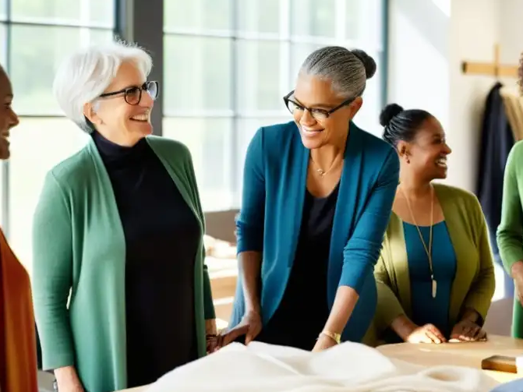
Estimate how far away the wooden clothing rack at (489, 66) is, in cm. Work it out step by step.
Endpoints: (461, 65), (517, 65)
True span: about 33.9 cm
Span in the image = 517 - 461 = 56 px
Focal length: about 1150 px
Distance = focal length * true span / span in the image = 1150 * 33.9 / 56 = 696.2 cm
